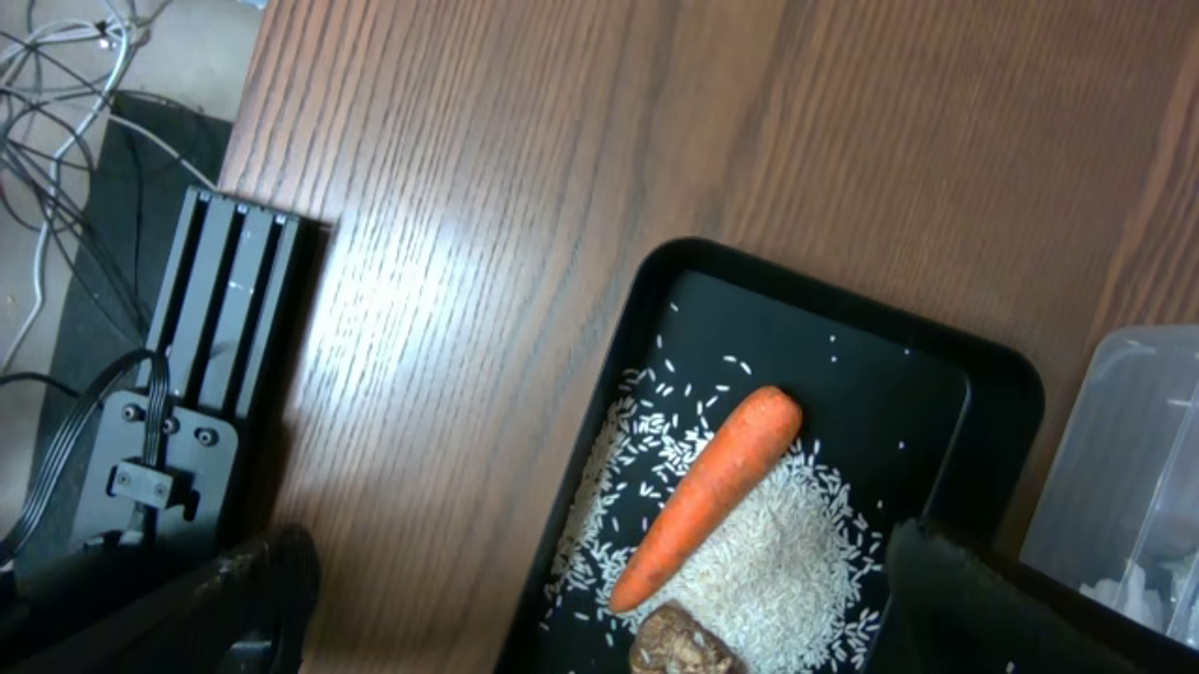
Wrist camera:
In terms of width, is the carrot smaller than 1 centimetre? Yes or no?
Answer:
no
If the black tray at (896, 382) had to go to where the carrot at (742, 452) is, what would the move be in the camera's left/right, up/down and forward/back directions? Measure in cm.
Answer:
left: 8.1 centimetres, down: 3.0 centimetres, back: 2.1 centimetres
